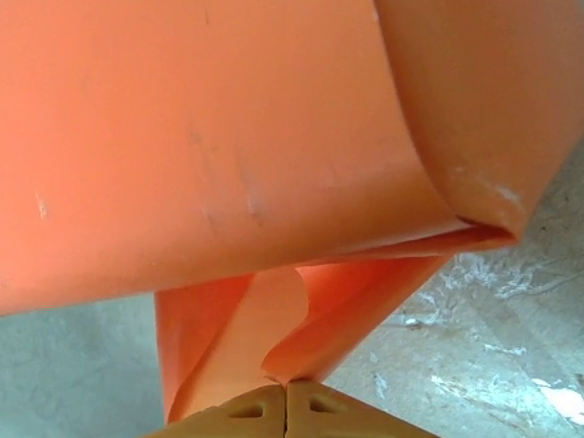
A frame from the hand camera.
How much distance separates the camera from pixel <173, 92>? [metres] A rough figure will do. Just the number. 0.08
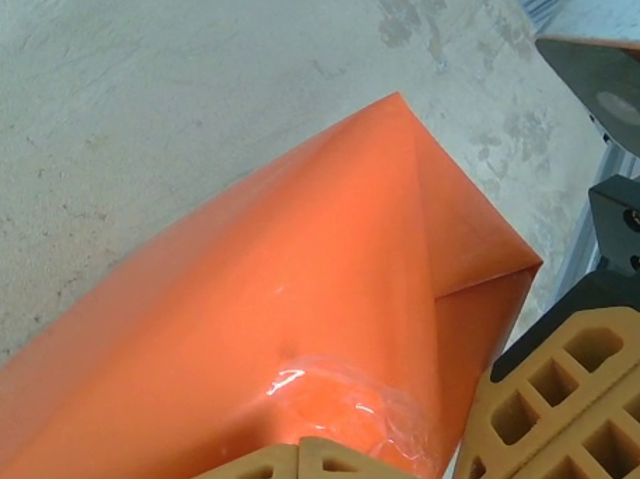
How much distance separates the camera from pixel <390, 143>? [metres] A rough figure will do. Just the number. 0.13
